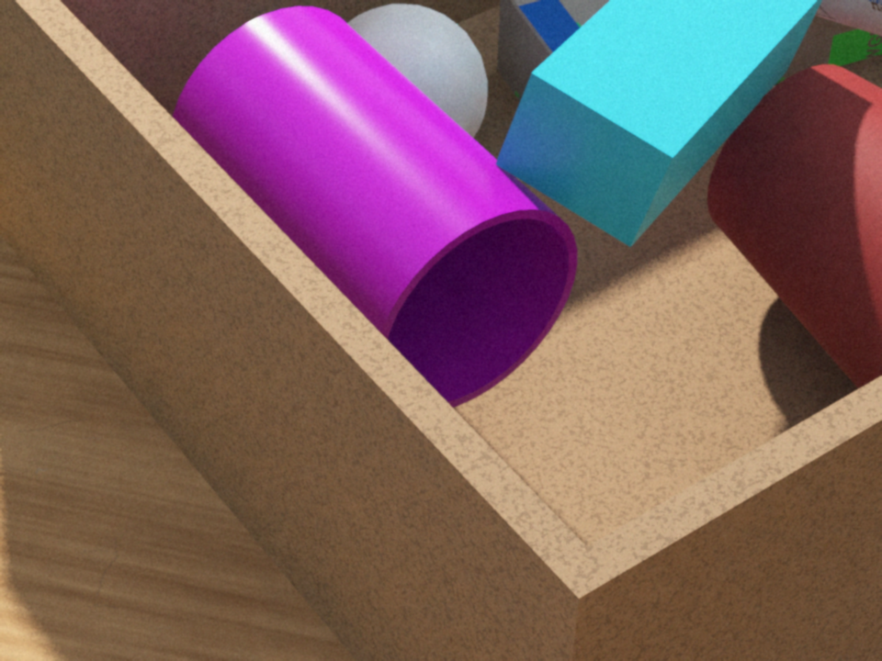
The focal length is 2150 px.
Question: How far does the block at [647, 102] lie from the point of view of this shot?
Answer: I'd say 56.1 centimeters.

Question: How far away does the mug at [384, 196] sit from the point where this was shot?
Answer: Looks like 56.2 centimeters.

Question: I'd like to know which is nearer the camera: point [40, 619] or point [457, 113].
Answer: It's point [40, 619].

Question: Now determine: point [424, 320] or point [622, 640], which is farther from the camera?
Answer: Point [424, 320] is farther.

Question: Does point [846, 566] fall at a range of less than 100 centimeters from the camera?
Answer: yes

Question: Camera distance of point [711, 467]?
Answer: About 62.6 centimeters.

